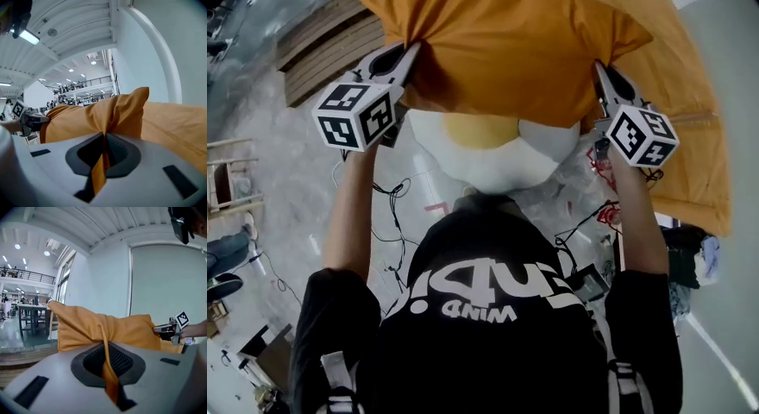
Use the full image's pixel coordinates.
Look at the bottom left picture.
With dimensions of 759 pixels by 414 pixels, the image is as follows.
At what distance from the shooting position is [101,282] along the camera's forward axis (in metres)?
1.127

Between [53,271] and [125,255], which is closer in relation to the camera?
[125,255]

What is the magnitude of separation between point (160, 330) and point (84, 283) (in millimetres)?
1656

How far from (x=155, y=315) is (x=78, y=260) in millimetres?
2895

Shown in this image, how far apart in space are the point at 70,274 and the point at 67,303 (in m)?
1.220

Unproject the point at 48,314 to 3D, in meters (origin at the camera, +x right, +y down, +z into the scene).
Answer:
(-1.783, 0.113, 1.599)

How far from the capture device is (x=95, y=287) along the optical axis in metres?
1.234

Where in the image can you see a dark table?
[34, 312]

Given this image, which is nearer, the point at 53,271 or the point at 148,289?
the point at 148,289

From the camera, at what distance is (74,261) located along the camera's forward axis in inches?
82.72

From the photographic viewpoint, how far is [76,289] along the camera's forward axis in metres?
1.728

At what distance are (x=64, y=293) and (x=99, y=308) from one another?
11.175ft

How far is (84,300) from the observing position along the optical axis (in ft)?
4.709

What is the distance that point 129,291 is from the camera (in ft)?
2.924

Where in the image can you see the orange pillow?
[96,328]

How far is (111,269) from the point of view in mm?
1002

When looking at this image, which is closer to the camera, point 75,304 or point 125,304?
point 125,304

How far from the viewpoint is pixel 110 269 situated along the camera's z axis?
3.306ft

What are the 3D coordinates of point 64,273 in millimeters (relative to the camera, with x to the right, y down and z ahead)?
(-3118, -2947, 3942)
